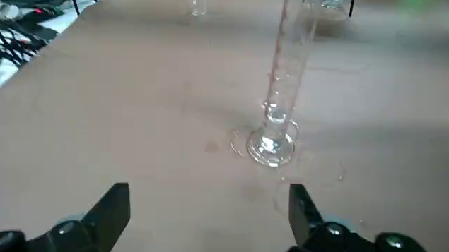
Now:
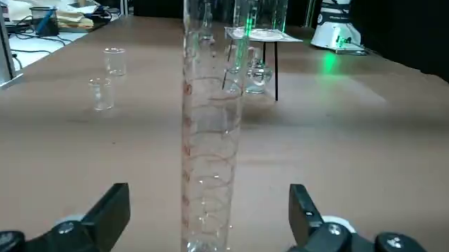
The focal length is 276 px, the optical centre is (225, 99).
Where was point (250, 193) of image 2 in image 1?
[313, 89]
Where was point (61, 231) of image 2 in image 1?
on the gripper
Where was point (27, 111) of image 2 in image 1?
[144, 13]
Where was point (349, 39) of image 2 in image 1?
out of view
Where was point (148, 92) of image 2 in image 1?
[233, 0]
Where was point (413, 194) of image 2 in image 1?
out of view
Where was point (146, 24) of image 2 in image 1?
out of view
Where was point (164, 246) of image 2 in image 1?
[250, 113]
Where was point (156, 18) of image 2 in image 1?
out of view
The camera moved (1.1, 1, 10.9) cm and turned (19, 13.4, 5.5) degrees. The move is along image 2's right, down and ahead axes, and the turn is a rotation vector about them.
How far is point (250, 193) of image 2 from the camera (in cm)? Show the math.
In image 1: (313, 89)
Lens distortion: small
With the camera's turn undone = (313, 89) rotated by (-19, -13.4, -5.5) degrees = (250, 176)
Parallax in y = 176 − 193 = -17 px
Pixels from centre = 176 − 99 = 77 px
Depth = (focal length × move down − pixels from centre × move ahead) / parallax = (276 × 1 − 77 × 10.9) / (-17) = (276 − 839.3) / (-17) = -563.3 / (-17) = 33.1 cm
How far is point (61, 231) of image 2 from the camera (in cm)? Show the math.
In image 1: it moves with the camera, so can't triangulate
Depth by eye ≈ 9.4 cm
